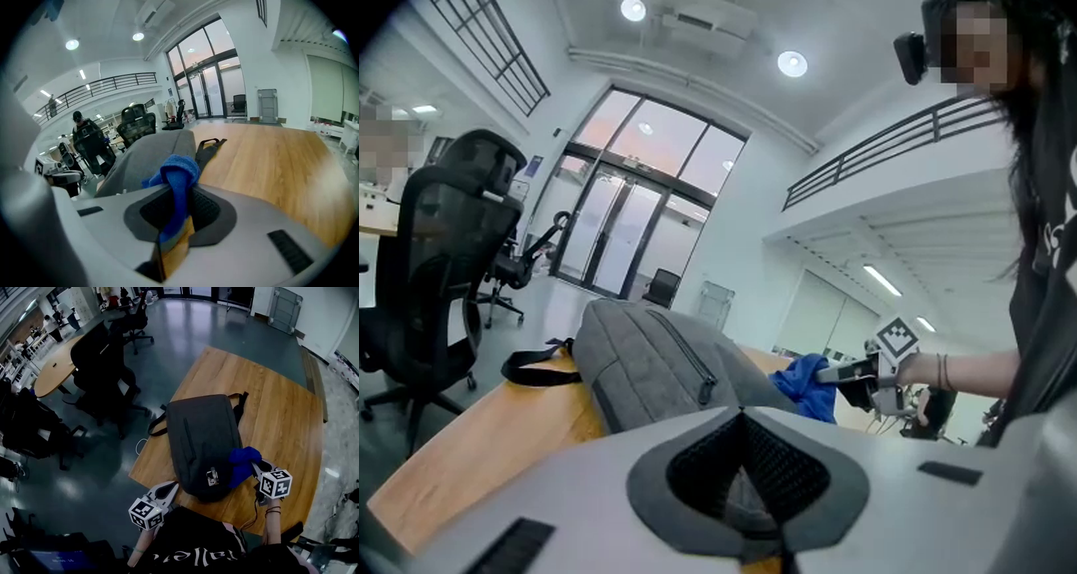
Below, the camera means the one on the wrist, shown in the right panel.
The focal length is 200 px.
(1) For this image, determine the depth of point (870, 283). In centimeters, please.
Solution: 391.3 centimeters
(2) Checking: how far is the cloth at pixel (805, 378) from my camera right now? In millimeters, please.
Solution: 319 millimeters
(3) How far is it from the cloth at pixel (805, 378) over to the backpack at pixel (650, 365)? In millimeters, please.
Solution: 272 millimeters
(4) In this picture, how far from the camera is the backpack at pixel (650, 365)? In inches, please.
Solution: 8.1 inches
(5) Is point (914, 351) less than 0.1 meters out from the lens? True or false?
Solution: false
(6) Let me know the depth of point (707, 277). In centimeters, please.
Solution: 387.2 centimeters
